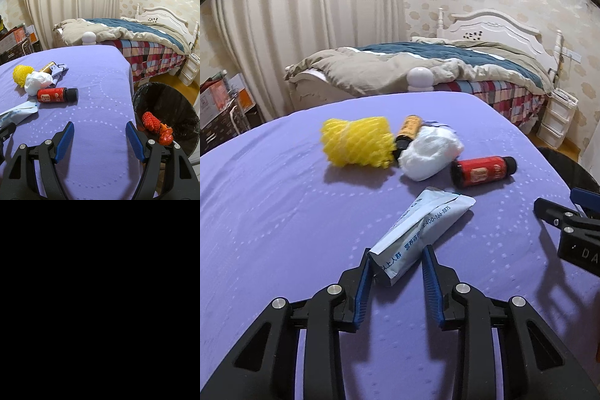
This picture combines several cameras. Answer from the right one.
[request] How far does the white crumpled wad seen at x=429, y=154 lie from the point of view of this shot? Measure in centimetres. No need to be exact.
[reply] around 15 cm
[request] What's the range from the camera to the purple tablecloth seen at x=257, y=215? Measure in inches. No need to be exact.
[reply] around 6 in
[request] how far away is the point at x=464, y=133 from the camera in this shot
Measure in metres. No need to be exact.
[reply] around 0.23 m
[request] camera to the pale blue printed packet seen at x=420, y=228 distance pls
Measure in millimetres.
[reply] around 111 mm
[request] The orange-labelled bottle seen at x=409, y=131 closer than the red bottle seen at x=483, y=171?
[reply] no
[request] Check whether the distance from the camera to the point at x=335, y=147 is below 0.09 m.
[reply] no
